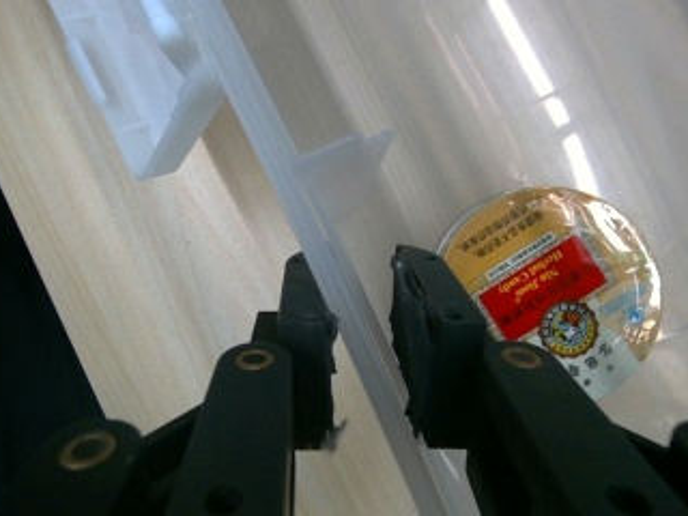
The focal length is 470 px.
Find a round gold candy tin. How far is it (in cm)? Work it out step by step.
Pixel: (547, 254)
Edge pixels: (463, 217), (656, 334)
Apparent size = sqrt((656 - 463)^2 + (334 - 217)^2) = 226 px
Real size: about 6.9 cm
Distance = focal length * real size / apparent size = 470 * 6.9 / 226 = 14.3 cm
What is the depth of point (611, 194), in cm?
16.9
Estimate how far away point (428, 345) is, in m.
0.08
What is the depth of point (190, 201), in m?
0.18
